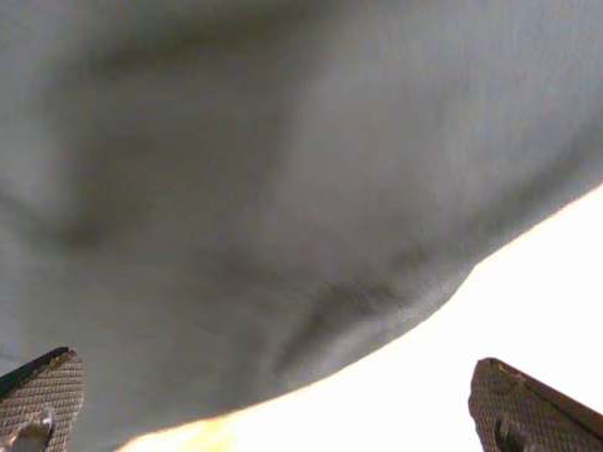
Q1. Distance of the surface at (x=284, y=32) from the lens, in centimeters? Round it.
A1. 15 cm

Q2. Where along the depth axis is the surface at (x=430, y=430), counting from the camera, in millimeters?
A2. 271 mm

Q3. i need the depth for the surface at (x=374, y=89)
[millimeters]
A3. 163 mm

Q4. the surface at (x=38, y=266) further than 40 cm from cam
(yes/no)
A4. no

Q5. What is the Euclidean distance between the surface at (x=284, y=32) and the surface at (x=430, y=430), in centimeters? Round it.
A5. 26 cm

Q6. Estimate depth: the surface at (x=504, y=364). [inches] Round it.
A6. 3 in

